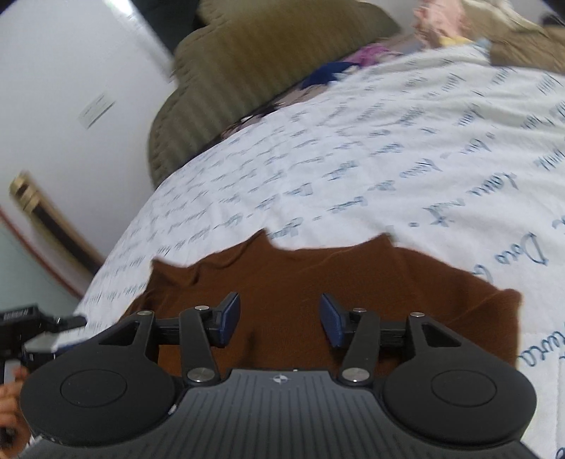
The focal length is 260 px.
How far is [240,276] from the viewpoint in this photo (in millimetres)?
253

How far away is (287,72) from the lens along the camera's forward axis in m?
1.24

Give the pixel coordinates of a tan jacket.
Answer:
[530, 46]

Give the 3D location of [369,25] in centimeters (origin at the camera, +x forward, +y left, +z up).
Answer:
(134.5, -65.2, 149.4)

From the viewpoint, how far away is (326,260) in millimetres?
210

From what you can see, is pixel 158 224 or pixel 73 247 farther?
pixel 73 247

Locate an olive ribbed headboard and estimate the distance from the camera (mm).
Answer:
[254, 71], 1166 mm

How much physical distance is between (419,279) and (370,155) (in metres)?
0.19

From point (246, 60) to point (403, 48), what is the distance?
2.583 feet

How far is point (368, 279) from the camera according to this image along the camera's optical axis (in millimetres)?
175

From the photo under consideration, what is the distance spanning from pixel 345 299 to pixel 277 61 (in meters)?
1.42

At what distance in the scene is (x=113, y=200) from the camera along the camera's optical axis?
43.36 inches

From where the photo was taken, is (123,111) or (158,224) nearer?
(158,224)

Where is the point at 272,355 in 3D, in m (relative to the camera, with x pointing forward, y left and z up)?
(0.170, 0.004, -0.083)

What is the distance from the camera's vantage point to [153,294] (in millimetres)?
299

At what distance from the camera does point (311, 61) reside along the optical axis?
1.27m

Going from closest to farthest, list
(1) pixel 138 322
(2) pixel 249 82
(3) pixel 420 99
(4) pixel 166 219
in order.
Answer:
(1) pixel 138 322 < (3) pixel 420 99 < (4) pixel 166 219 < (2) pixel 249 82

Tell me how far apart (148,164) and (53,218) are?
1.735 ft

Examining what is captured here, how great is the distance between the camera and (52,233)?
31.40 inches
